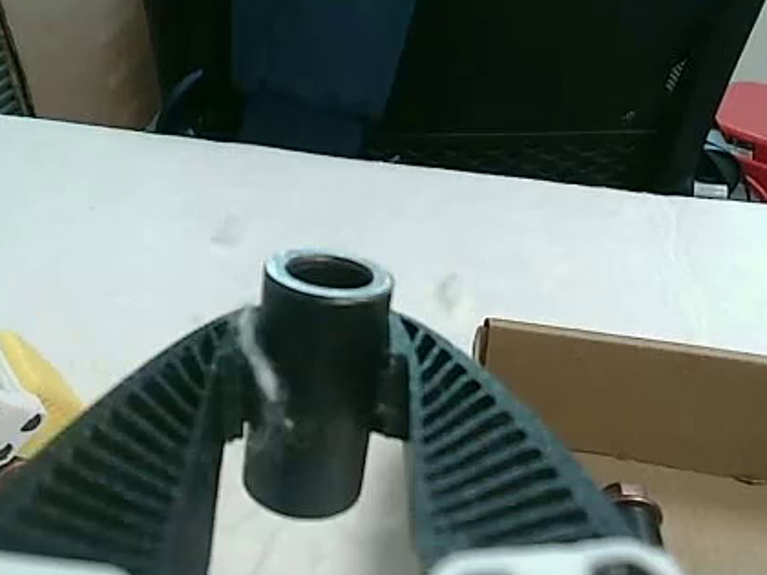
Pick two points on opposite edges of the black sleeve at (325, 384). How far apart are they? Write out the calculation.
Physical size ~ 2.0 cm
Opposite edges: (255, 382), (385, 387)
Apparent size = sqrt((385 - 255)**2 + (387 - 382)**2) = 130 px
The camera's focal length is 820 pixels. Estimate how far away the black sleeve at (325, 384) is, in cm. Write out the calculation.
Depth = focal length * physical size / apparent size = 820 * 2.0 / 130 = 12.6 cm
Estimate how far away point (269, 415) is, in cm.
12.4
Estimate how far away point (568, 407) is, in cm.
28.9
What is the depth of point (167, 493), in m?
0.10
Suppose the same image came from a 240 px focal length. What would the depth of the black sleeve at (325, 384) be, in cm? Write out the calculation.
Depth = focal length * physical size / apparent size = 240 * 2.0 / 130 = 3.7 cm
